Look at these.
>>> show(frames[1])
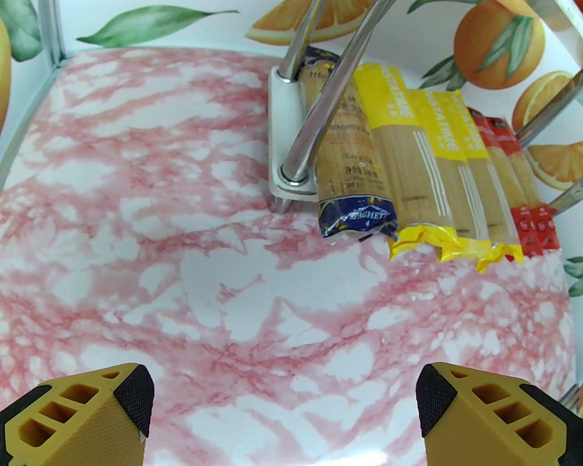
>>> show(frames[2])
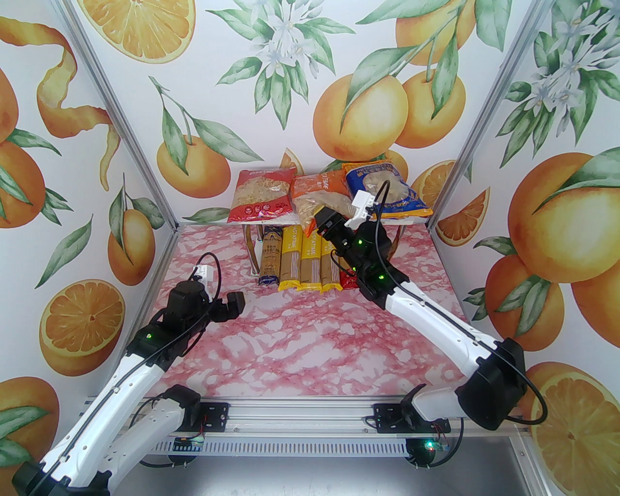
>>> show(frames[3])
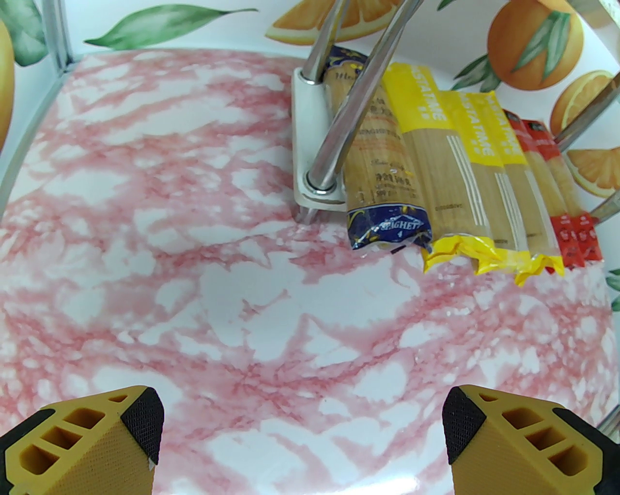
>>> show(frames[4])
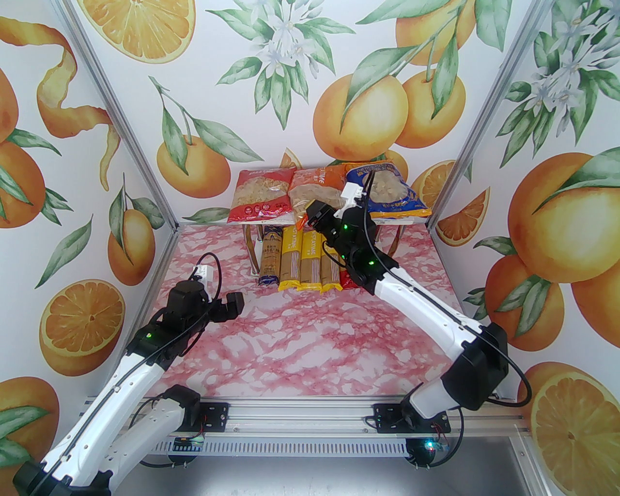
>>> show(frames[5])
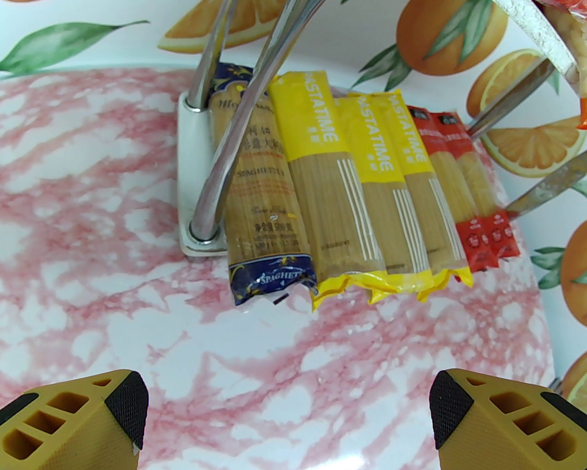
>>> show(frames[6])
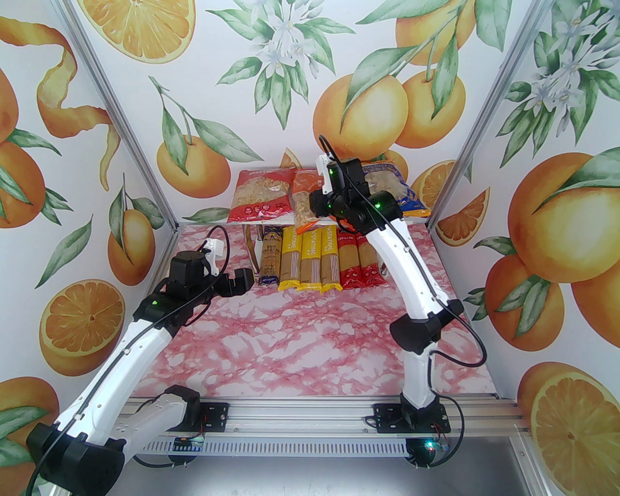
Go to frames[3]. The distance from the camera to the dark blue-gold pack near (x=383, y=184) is 254 mm.
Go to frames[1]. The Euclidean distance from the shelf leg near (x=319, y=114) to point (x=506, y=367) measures 459 mm.
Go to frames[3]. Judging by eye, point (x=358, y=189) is 261 mm from the camera.
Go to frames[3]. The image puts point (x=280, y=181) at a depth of 358 mm.
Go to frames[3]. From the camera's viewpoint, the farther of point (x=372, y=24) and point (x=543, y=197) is point (x=372, y=24).
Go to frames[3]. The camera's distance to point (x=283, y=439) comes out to 252 mm.
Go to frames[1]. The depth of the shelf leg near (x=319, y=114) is 207 mm.
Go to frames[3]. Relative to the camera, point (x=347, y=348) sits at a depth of 300 mm.
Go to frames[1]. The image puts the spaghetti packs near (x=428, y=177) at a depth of 280 mm.
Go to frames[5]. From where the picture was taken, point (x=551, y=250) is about 614 mm away.
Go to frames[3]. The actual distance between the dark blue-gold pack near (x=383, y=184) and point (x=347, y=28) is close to 369 mm.
